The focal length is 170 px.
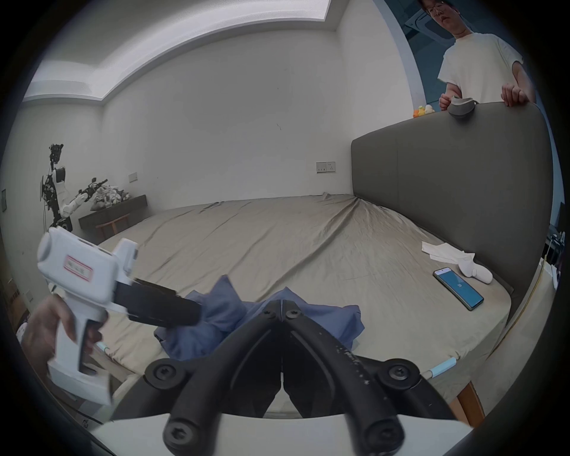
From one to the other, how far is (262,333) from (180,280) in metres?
0.466

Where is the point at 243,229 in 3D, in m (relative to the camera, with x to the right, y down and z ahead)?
(-0.195, 0.003, 0.780)

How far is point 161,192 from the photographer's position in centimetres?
150.5

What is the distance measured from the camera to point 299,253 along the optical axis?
0.530 meters

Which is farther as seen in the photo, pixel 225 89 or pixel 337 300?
pixel 225 89

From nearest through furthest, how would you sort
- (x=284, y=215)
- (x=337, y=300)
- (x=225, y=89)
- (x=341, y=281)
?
(x=337, y=300) → (x=341, y=281) → (x=284, y=215) → (x=225, y=89)

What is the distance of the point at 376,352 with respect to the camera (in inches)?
7.69

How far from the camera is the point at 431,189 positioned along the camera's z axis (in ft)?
1.608

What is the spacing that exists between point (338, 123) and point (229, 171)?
109.3 cm

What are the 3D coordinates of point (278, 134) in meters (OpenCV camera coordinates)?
(-0.061, -0.832, 1.333)

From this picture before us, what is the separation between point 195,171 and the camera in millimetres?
1439

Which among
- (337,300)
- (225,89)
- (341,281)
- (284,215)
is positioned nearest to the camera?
(337,300)

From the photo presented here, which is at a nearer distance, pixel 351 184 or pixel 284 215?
pixel 284 215

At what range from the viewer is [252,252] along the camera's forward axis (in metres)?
0.555

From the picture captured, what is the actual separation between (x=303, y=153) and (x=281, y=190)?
0.392 m

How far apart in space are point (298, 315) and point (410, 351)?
0.872ft

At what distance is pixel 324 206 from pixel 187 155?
1382 mm

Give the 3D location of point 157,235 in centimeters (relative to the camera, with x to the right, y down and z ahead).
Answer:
(-75.2, 4.1, 81.1)

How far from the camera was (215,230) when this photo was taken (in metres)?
0.805

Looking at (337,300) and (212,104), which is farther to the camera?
(212,104)

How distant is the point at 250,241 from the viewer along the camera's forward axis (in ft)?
2.112

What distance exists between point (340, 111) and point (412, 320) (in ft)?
5.301

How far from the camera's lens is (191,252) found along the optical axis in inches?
22.97
